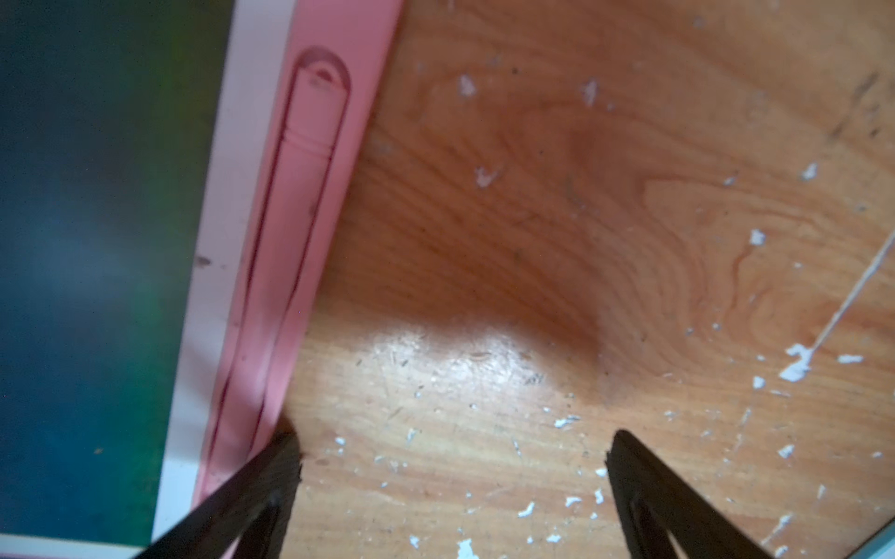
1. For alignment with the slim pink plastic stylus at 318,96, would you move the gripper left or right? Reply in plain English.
For alignment with the slim pink plastic stylus at 318,96, the direction of travel is left.
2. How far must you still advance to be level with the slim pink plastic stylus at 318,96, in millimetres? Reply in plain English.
The slim pink plastic stylus at 318,96 lies ahead of the gripper tips, along the gripper axis, by 7 millimetres.
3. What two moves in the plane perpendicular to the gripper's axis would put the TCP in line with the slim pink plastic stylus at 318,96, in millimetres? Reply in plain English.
The in-plane displacement from the gripper axis to the slim pink plastic stylus at 318,96 amounts to 26 millimetres to the left and 89 millimetres up.
